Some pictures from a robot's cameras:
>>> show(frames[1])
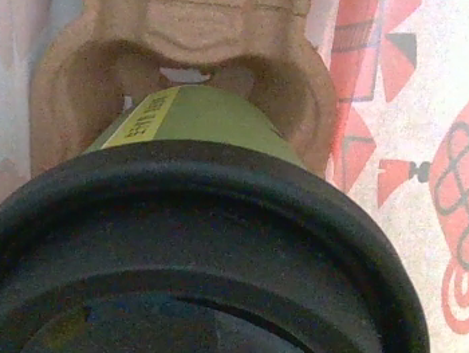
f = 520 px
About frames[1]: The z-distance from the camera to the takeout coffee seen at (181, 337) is 7.0 centimetres.
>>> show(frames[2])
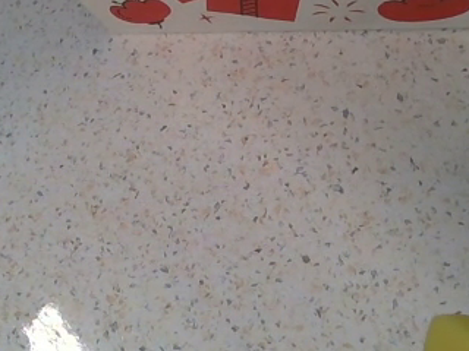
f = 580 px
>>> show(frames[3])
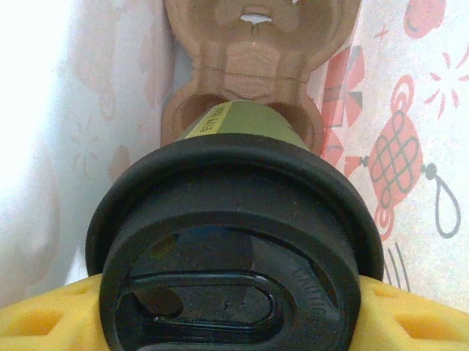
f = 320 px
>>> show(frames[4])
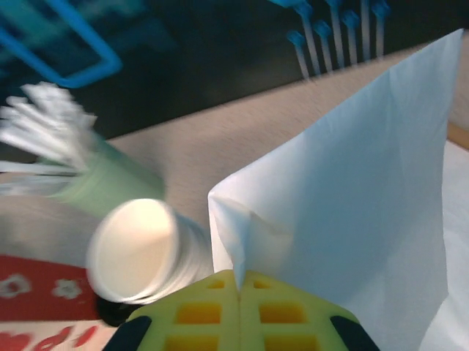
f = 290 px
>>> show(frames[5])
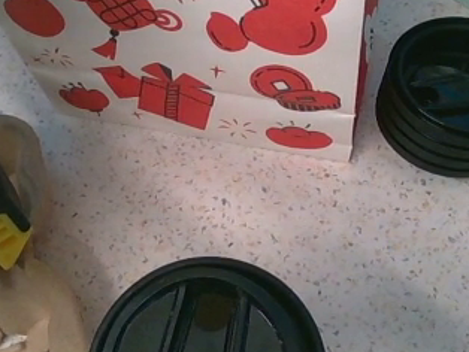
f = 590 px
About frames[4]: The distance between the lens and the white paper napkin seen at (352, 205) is 12.6 centimetres.
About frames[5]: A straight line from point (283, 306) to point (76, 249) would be 18.8 centimetres long.
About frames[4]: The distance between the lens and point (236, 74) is 46.4 centimetres.
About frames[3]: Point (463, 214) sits 9.3 centimetres from the camera.
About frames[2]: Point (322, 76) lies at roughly 29.9 centimetres from the camera.
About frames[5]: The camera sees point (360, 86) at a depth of 33.0 centimetres.
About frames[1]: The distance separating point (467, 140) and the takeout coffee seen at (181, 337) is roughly 8.5 centimetres.
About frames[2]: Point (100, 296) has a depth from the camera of 29.7 centimetres.
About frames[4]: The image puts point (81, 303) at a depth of 41.1 centimetres.
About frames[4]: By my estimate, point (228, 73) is 46.2 centimetres from the camera.
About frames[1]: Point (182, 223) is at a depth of 7.1 centimetres.
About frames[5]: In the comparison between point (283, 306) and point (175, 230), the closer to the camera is point (283, 306).
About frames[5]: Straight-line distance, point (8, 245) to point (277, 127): 16.8 centimetres.
